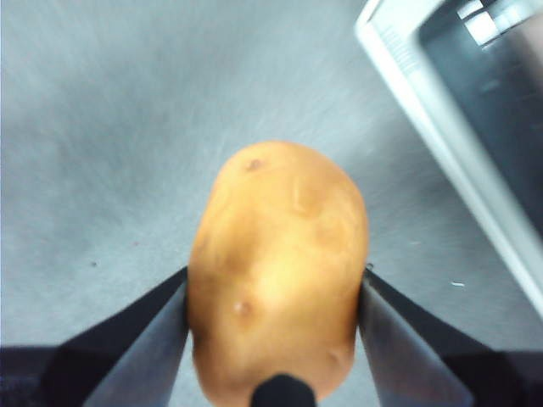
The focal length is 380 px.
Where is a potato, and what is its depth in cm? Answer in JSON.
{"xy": [277, 256], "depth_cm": 9.7}
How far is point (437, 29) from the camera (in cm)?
25.4
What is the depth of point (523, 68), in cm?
22.2
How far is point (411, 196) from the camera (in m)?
0.340
